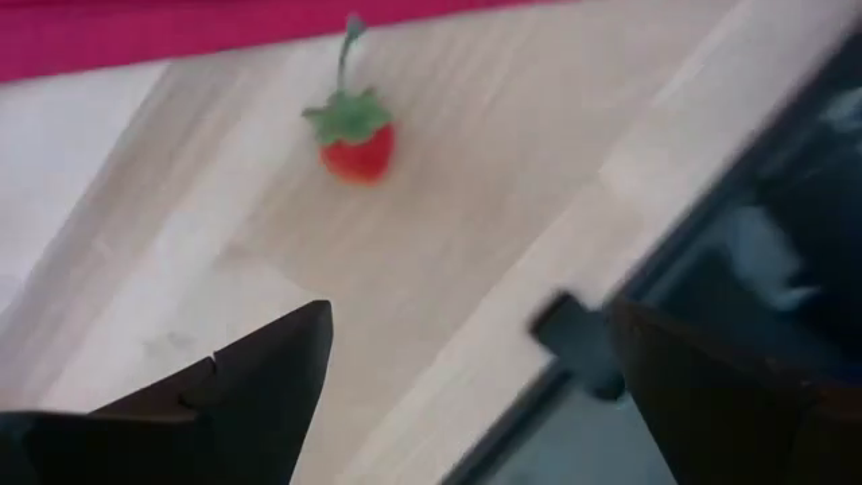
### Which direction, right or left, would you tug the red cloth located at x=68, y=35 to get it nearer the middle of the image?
Right.

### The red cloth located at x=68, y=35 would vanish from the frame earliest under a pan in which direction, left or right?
Right.

